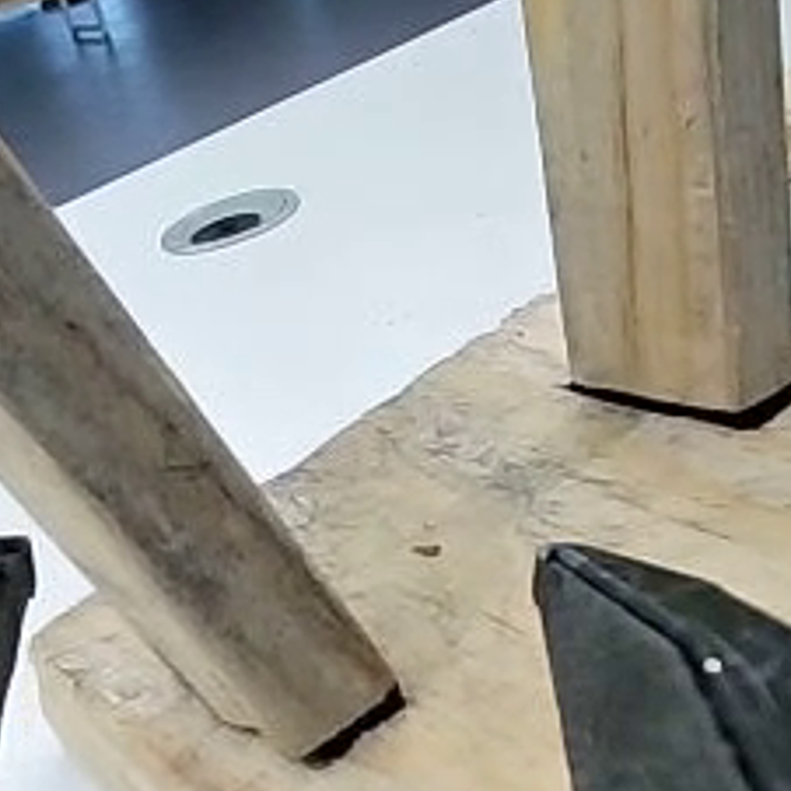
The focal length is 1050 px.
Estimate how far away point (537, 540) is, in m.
0.167
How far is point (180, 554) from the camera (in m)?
0.122
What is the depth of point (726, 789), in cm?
6.3
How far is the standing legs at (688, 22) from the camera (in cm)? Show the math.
Actual span ~ 3.8 cm
Endpoints: (526, 32), (778, 18)
Apparent span = sqrt((778 - 526)**2 + (32 - 18)**2) = 252 px
Depth = focal length * actual span / apparent span = 1050 * 3.8 / 252 = 15.8 cm
